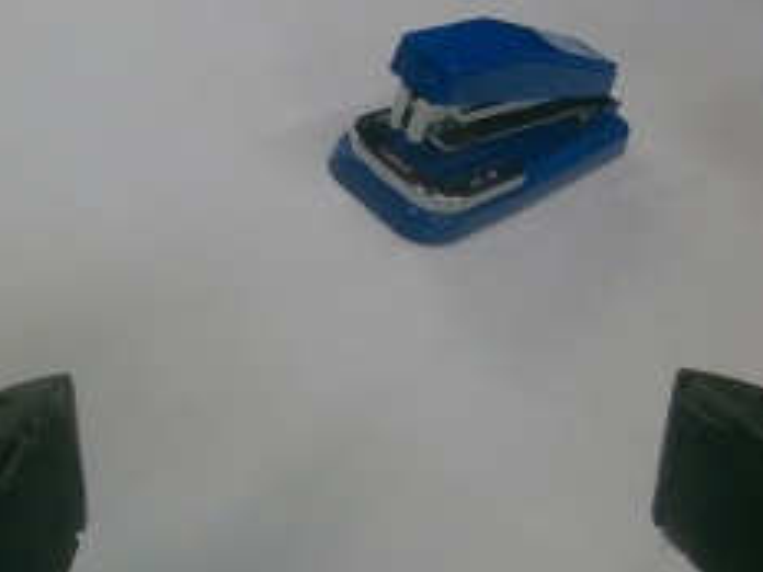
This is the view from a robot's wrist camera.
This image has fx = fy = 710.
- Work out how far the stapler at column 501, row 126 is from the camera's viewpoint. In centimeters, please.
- 24.9 cm
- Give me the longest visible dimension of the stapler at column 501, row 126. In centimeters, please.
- 10.7 cm
